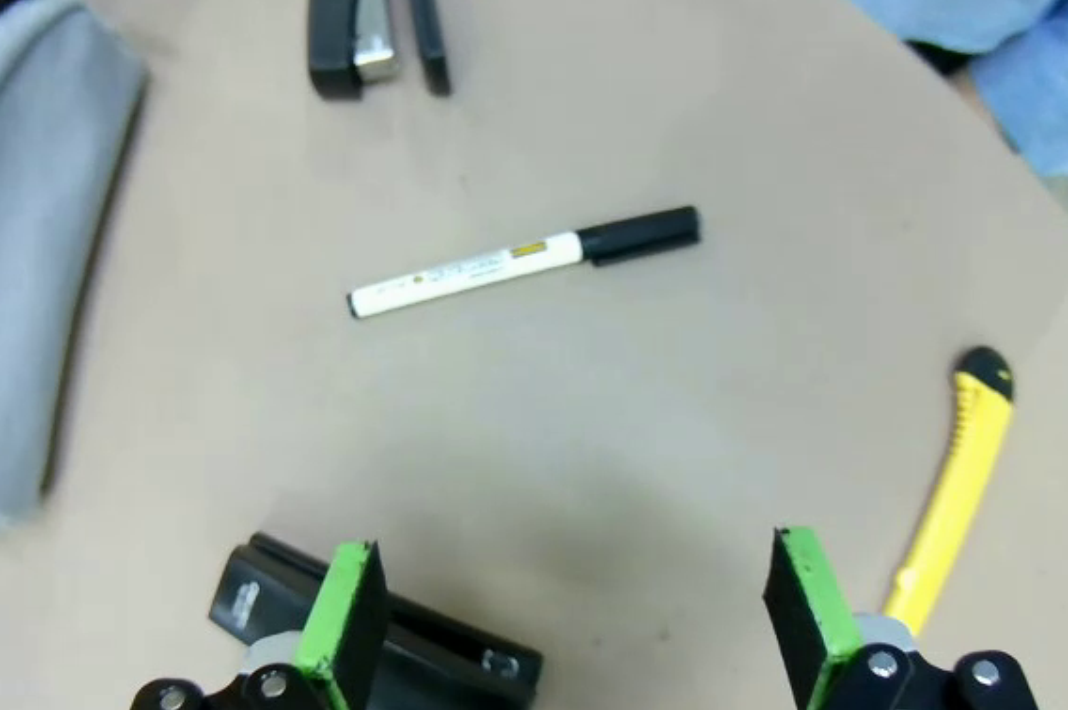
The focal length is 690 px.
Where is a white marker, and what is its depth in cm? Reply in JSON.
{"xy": [662, 231], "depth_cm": 25.4}
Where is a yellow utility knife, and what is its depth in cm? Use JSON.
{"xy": [980, 374], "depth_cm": 26.6}
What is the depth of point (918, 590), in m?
0.259
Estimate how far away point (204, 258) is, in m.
0.245
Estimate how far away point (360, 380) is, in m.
0.248
